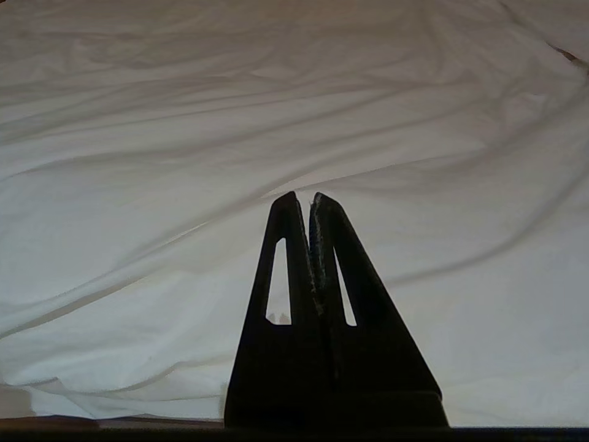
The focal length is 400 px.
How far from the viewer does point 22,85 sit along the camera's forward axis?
1.890 ft

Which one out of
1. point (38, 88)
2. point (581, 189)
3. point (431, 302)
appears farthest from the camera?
point (38, 88)

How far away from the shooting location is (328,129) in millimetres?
447

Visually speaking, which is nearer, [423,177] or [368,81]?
[423,177]

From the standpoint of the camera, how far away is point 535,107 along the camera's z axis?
0.553 m

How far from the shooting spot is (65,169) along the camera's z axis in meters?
0.382

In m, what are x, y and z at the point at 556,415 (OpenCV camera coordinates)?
(0.222, 0.165, 0.340)

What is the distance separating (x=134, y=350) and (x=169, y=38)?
0.626 meters

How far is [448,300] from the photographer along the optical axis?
0.334 meters

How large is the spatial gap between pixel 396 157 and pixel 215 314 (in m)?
0.251

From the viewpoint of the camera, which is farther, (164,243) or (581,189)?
(581,189)

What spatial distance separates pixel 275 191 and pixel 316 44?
1.424 ft

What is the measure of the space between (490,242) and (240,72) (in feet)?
1.422

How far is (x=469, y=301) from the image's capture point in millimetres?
337

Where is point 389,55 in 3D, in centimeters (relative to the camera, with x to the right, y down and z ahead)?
(15.8, -27.6, 66.7)

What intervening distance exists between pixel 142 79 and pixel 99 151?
0.722ft

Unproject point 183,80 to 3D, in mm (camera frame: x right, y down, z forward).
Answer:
(-167, -209, 585)

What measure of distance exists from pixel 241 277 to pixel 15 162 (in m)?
0.295

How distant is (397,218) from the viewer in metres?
0.360

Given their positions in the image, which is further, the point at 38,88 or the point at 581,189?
the point at 38,88

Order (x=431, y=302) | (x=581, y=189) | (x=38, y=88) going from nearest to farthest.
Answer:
(x=431, y=302) < (x=581, y=189) < (x=38, y=88)

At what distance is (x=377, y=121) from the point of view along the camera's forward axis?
466 millimetres

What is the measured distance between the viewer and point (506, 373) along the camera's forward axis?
0.336 metres
